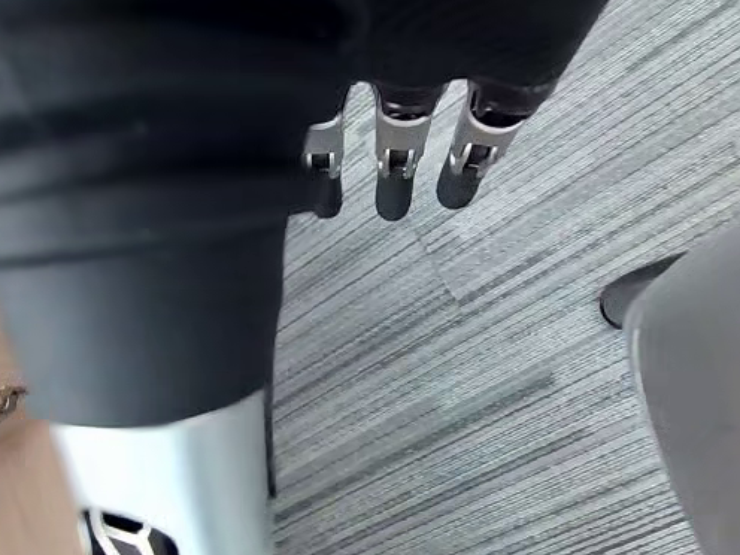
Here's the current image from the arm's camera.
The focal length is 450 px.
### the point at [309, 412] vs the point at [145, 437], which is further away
It would be the point at [309, 412].

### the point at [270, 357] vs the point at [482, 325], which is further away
It would be the point at [482, 325].

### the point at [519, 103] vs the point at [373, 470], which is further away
It would be the point at [373, 470].

